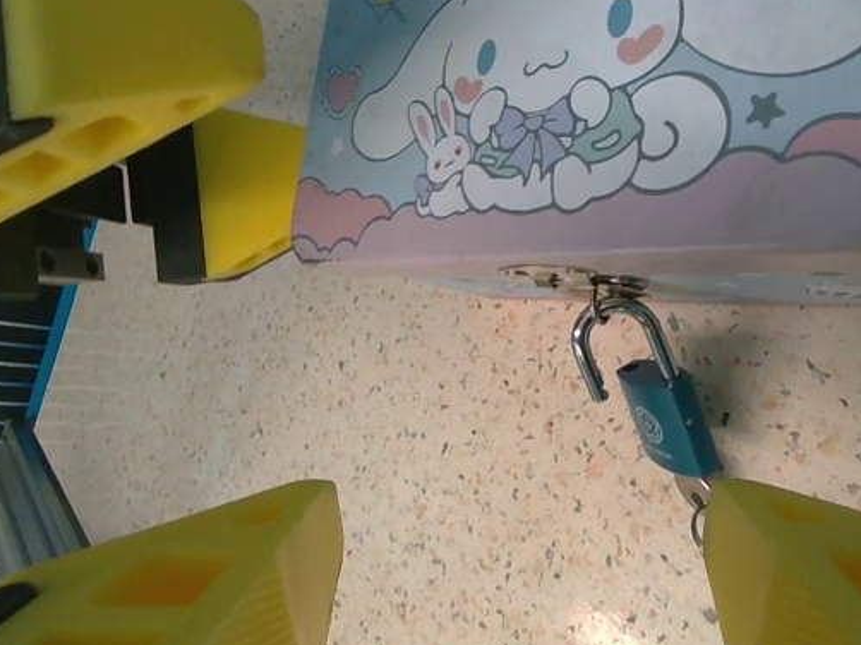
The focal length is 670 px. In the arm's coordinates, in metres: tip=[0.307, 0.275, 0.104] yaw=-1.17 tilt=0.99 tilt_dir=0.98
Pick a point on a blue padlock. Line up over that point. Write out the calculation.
Blue padlock: at (662, 424)
Spot straight below the gripper: (773, 497)
Offset right in the picture ~ -0.015 m
Offset up in the picture ~ 0.017 m
Picture right, in the arm's axes = (cos(yaw), sin(yaw)) = (cos(-1.17), sin(-1.17)) = (0.390, -0.921)
Picture up, in the arm's axes = (-sin(yaw), cos(yaw)) = (0.921, 0.390)
Move = offset right * picture right + offset up * picture up = -0.015 * (0.390, -0.921) + 0.017 * (0.921, 0.390) = (0.010, 0.020) m
Goal = tip + move = (0.307, 0.275) + (0.010, 0.020) = (0.317, 0.295) m
Length of the move = sqrt(0.010**2 + 0.020**2) = 0.022 m
Lined up before the move (within 0.02 m)? 0.022 >= 0.02, so no
